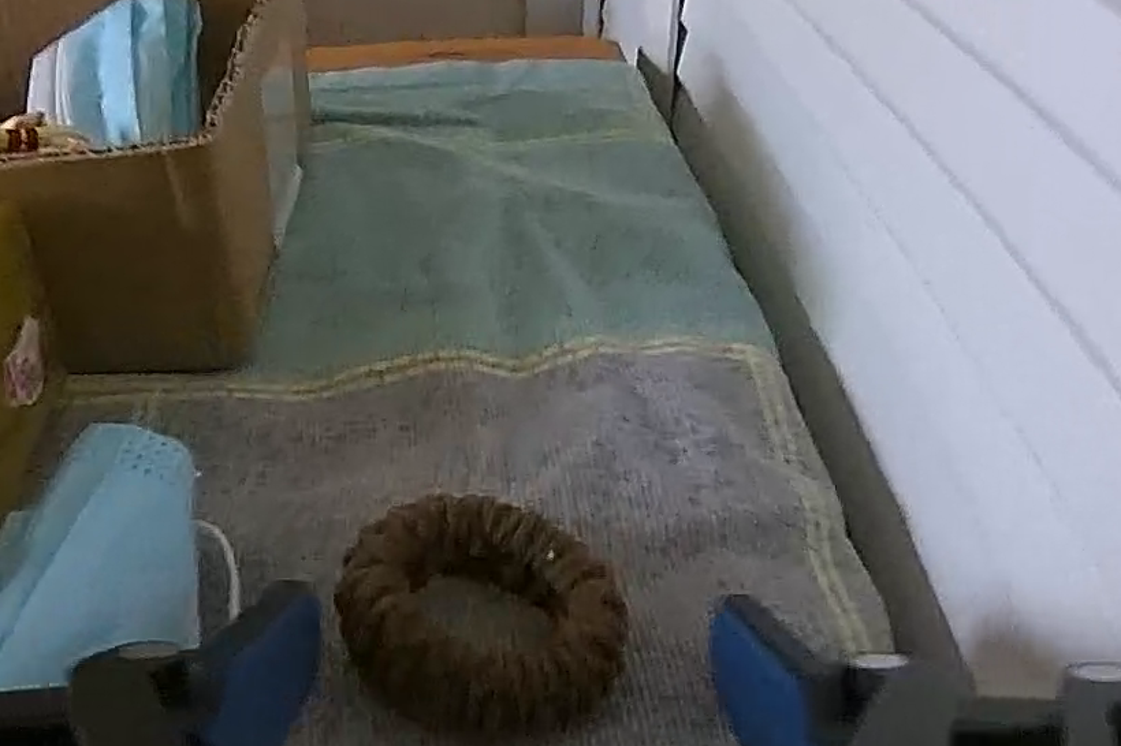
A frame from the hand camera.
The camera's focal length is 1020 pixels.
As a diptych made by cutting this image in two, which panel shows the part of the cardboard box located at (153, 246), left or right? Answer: left
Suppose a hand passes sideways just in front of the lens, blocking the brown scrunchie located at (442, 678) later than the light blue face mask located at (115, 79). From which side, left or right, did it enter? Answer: left
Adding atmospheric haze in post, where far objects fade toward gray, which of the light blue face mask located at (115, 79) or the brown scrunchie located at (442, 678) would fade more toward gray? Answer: the light blue face mask
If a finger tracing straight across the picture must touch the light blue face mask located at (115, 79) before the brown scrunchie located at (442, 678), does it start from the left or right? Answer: left
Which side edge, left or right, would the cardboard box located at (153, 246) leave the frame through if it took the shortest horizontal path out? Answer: left
